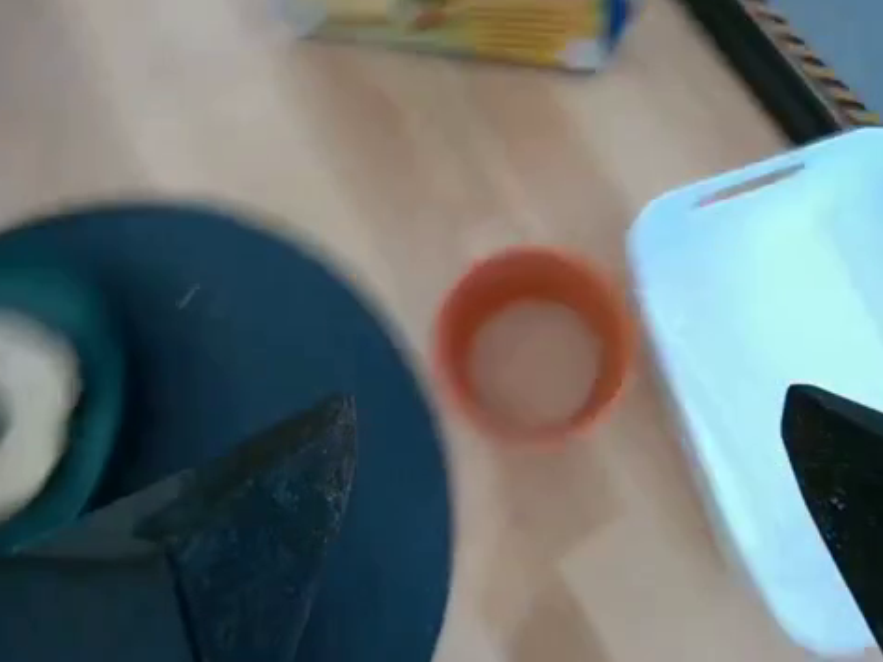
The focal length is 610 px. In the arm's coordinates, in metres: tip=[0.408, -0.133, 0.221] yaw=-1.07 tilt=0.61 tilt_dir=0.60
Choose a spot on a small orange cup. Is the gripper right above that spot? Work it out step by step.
Small orange cup: pixel (534, 345)
Going straight down, the gripper lands at: (550, 462)
Error right in the picture ≈ -0.008 m
Error up in the picture ≈ 0.064 m
Picture right, in the arm's axes = (cos(yaw), sin(yaw)) = (cos(-1.07), sin(-1.07)) = (0.480, -0.877)
Picture up, in the arm's axes = (-sin(yaw), cos(yaw)) = (0.877, 0.480)
Move = error right × picture right + error up × picture up = -0.008 × (0.480, -0.877) + 0.064 × (0.877, 0.480) = (0.052, 0.038) m
Target = tip + move = (0.408, -0.133) + (0.052, 0.038) = (0.460, -0.095) m
Length of the move = √(0.052² + 0.038²) = 0.064 m
Lined up (within 0.02 m)? 0.064 ≥ 0.02, so no
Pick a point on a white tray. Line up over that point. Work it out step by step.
White tray: pixel (842, 327)
Going straight down, the gripper lands at: (550, 462)
Error right in the picture ≈ 0.162 m
Error up in the picture ≈ 0.073 m
Picture right, in the arm's axes = (cos(yaw), sin(yaw)) = (cos(-1.07), sin(-1.07)) = (0.480, -0.877)
Picture up, in the arm's axes = (-sin(yaw), cos(yaw)) = (0.877, 0.480)
Move = error right × picture right + error up × picture up = 0.162 × (0.480, -0.877) + 0.073 × (0.877, 0.480) = (0.142, -0.107) m
Target = tip + move = (0.408, -0.133) + (0.142, -0.107) = (0.550, -0.240) m
Length of the move = √(0.142² + (-0.107)²) = 0.178 m
Lined up to begin with (within 0.02 m)? 0.178 ≥ 0.02, so no
